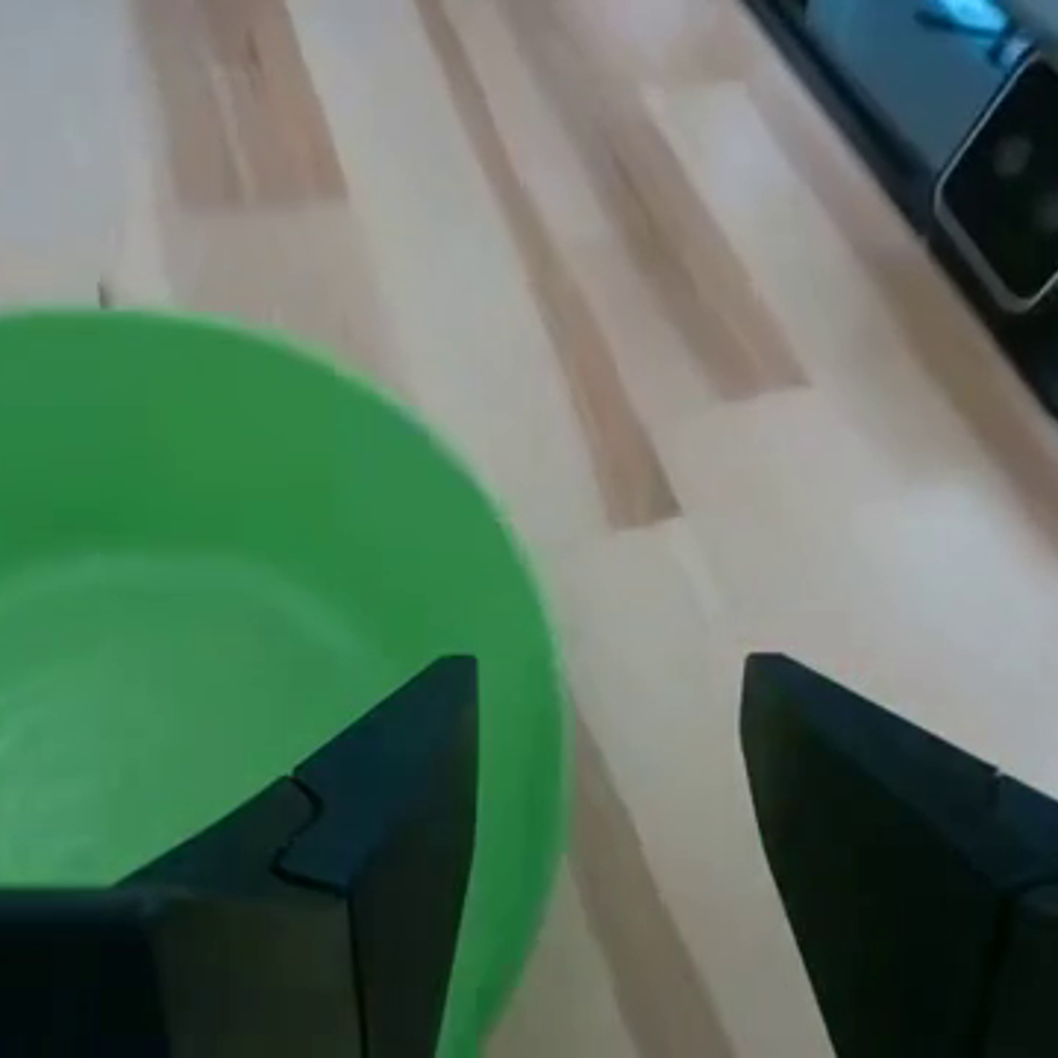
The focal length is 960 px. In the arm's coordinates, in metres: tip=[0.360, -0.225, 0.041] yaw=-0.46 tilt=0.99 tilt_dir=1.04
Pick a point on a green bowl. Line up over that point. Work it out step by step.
Green bowl: pixel (24, 571)
Going straight down, the gripper lands at: (562, 844)
Offset right in the image: about -0.086 m
Offset up in the image: about 0.033 m
Image right, in the arm's axes = (cos(yaw), sin(yaw)) = (cos(-0.46), sin(-0.46)) = (0.896, -0.444)
Image up, in the arm's axes = (-sin(yaw), cos(yaw)) = (0.444, 0.896)
Move = offset right * image right + offset up * image up = -0.086 * (0.896, -0.444) + 0.033 * (0.444, 0.896) = (-0.062, 0.068) m
Target = tip + move = (0.360, -0.225) + (-0.062, 0.068) = (0.298, -0.157) m
Length of the move = sqrt((-0.062)^2 + 0.068^2) = 0.092 m
Already lined up (within 0.02 m)? 0.092 >= 0.02, so no
